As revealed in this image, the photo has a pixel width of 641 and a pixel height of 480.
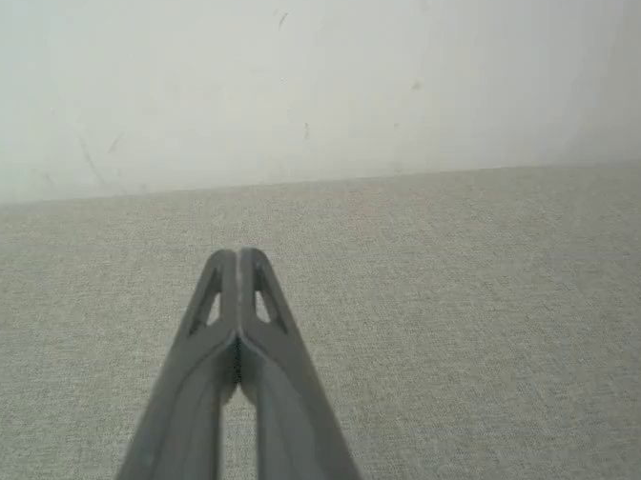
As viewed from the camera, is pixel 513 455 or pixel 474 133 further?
pixel 474 133

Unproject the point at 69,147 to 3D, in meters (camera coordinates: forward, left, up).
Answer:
(0.516, 0.296, 0.108)

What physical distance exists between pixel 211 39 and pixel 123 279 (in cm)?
28.3

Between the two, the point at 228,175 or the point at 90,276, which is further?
the point at 228,175

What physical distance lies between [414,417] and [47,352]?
0.205 meters

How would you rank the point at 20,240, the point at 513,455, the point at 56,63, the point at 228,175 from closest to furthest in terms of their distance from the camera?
1. the point at 513,455
2. the point at 20,240
3. the point at 56,63
4. the point at 228,175

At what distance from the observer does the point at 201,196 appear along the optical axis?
42.1cm

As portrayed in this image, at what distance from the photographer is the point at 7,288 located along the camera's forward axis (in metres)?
0.307

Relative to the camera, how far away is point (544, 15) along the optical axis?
0.513m

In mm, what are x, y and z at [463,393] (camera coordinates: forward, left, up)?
(257, -71, -77)

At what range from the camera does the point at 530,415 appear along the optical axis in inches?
9.86

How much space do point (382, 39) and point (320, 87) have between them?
8.1 centimetres

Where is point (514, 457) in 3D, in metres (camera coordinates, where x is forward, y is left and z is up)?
(0.233, -0.086, -0.098)

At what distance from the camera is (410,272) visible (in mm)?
333

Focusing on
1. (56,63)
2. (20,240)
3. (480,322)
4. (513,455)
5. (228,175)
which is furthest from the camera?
(228,175)

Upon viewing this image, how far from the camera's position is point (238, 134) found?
1.779 ft

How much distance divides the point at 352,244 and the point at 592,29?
400 mm

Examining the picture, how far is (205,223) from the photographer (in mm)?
381

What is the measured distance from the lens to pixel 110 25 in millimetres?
440

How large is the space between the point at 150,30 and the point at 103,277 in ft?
0.911

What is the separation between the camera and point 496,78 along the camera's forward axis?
21.66 inches

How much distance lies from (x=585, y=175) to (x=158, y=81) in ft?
1.434

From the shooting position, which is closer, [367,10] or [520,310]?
[520,310]
